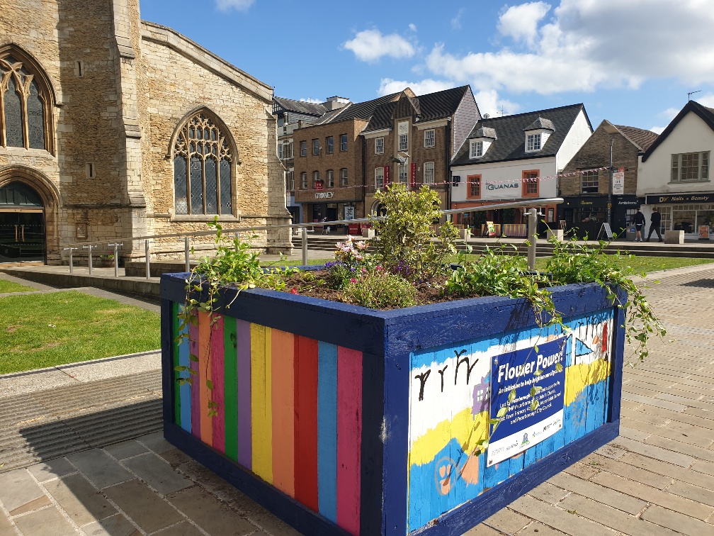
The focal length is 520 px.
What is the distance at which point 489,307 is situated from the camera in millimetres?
2539

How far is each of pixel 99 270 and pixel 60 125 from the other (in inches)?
227

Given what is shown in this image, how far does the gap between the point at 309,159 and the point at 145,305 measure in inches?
1589

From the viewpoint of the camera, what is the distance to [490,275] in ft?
10.3

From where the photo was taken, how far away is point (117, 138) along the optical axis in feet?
58.6

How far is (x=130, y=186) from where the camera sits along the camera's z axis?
1772 centimetres

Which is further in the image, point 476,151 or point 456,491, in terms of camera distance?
point 476,151

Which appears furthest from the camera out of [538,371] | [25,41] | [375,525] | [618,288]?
[25,41]

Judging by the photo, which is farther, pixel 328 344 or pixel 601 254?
pixel 601 254

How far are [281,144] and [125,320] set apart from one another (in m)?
49.8

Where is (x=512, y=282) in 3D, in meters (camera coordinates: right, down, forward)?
(0.89, 0.08, 3.00)

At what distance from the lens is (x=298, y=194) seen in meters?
49.8

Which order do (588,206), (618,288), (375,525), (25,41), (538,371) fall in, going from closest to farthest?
1. (375,525)
2. (538,371)
3. (618,288)
4. (25,41)
5. (588,206)

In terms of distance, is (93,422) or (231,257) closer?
(231,257)

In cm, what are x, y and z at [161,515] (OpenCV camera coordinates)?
(-100, 127, 269)

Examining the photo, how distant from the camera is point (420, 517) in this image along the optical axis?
2.35 metres

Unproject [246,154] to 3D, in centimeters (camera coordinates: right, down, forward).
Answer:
(-471, -483, 2228)

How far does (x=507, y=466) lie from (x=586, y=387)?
0.92 metres

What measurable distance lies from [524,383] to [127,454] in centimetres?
255

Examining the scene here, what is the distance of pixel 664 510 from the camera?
2.72m

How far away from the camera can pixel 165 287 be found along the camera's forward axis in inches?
137

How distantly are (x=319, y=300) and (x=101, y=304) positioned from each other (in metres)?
8.38

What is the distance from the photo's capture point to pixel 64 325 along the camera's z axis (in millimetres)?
7621
